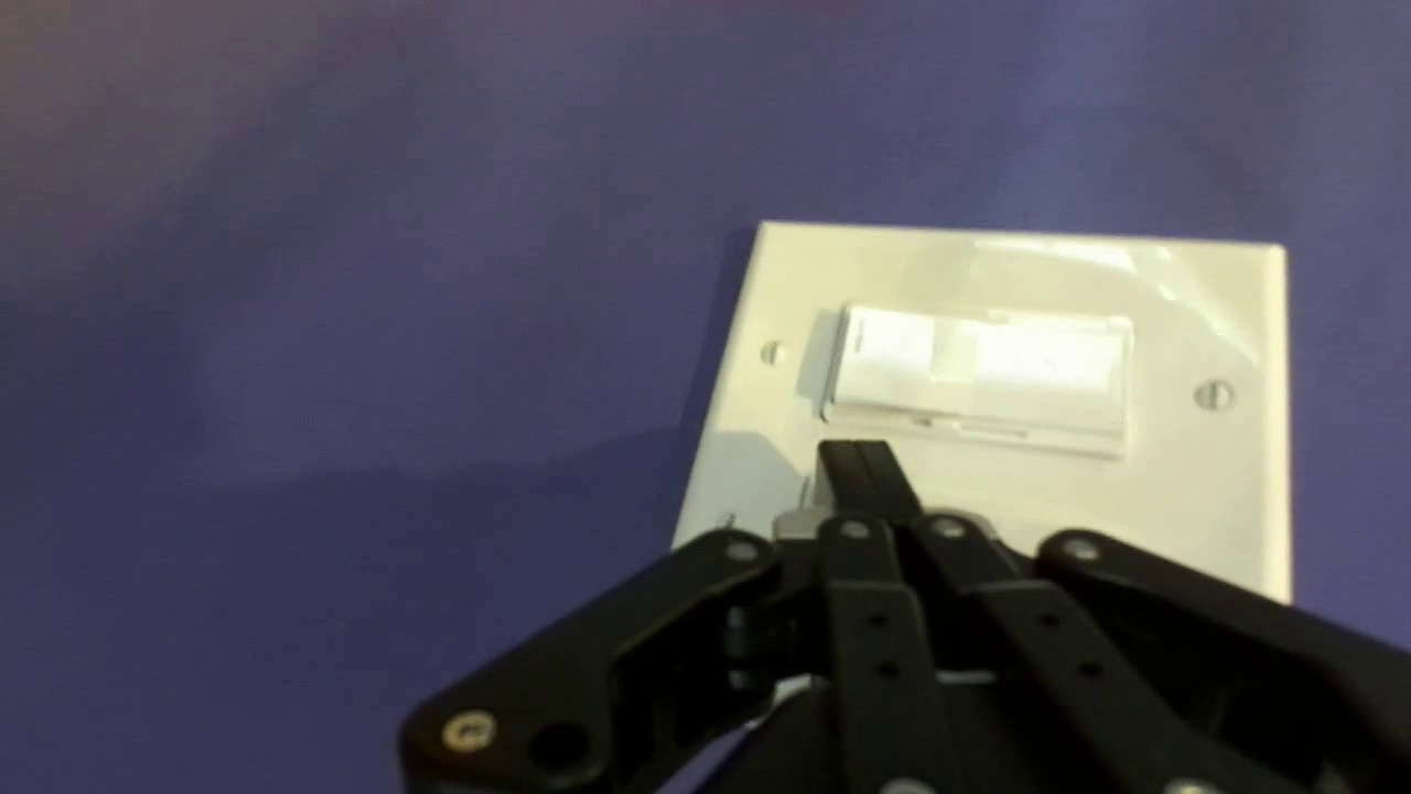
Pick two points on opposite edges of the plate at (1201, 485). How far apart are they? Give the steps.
True span ≈ 12.6 cm
Edge pixels: (718, 374), (1289, 424)
Apparent span = √((1289 - 718)² + (424 - 374)²) = 573 px
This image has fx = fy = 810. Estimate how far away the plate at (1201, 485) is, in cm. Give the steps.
Distance from the camera = focal length × true span / apparent span = 810 × 12.6 / 573 = 17.8 cm
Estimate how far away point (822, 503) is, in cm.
15.5
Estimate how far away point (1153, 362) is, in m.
0.18
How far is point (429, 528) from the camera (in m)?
0.22
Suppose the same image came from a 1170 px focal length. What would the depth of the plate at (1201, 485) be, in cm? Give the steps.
Distance from the camera = focal length × true span / apparent span = 1170 × 12.6 / 573 = 25.7 cm
